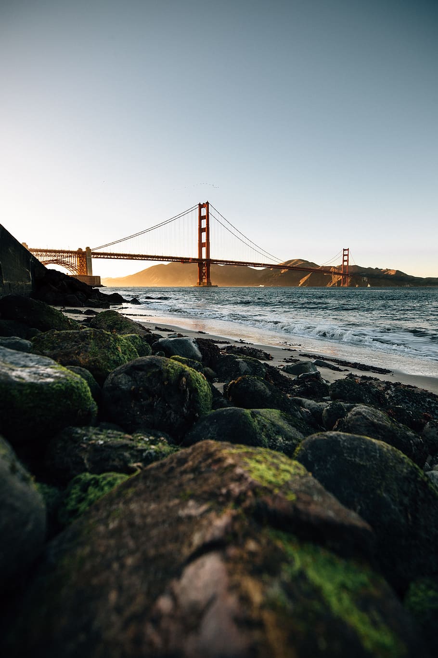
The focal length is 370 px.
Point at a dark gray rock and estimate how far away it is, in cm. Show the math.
Position in the image: (102, 452)
Edges: (45, 457), (173, 445)
Size in pixels = sqrt((173 - 45)^2 + (457 - 445)^2) = 129 px
Real size ≈ 65.0 cm
Depth = focal length * real size / size in pixels = 370 * 65.0 / 129 = 186.4 cm
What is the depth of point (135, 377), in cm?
253.3
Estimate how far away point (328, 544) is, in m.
1.216
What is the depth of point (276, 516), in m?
1.247
